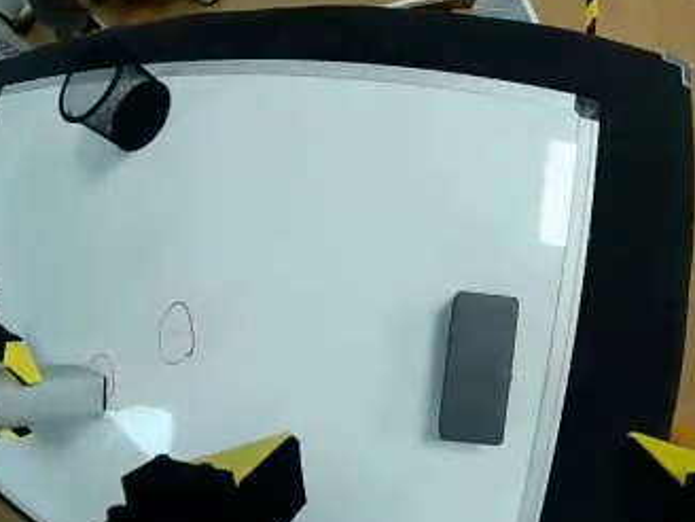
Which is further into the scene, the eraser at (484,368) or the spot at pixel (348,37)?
The spot at pixel (348,37).
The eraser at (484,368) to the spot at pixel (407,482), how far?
Roughly 122 mm.
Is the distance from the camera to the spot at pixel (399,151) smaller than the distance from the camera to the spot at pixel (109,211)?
Yes.
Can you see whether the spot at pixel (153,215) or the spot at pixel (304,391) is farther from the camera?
The spot at pixel (153,215).
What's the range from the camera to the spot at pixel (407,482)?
Roughly 332 mm.
